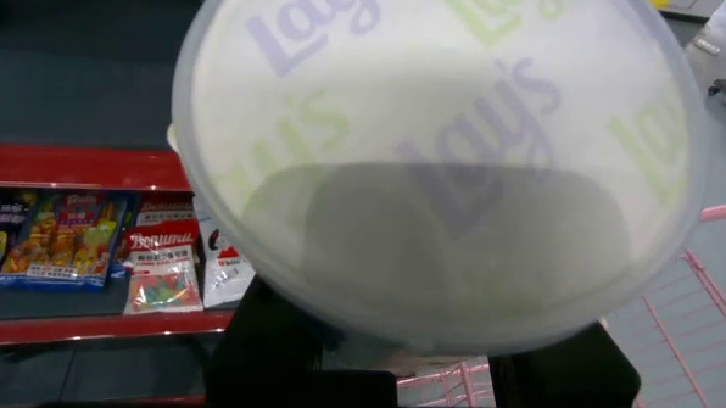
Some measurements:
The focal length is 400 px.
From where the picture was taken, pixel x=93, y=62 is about 0.47 m away.
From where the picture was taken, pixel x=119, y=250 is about 0.75 m away.
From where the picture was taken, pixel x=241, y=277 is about 0.75 m away.
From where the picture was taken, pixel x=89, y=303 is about 0.69 m away.
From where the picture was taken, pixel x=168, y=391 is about 0.99 m away.
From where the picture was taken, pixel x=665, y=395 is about 1.37 m away.
